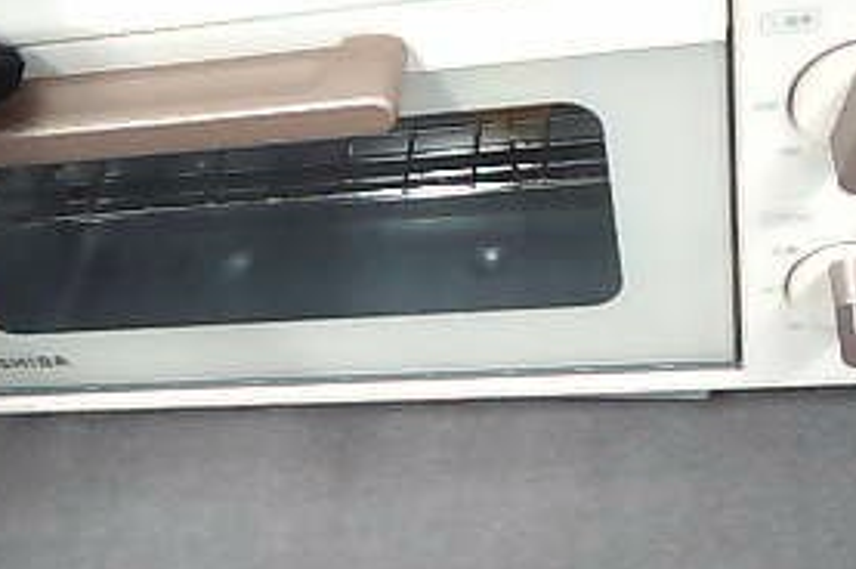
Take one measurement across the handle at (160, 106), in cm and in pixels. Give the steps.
Actual size ~ 2.5 cm
Edge pixels: (156, 65), (165, 154)
Size in the image = sqrt((165 - 156)**2 + (154 - 65)**2) = 89 px
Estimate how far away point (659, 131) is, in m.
0.372
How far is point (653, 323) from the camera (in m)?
0.440
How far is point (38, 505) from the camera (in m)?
0.531
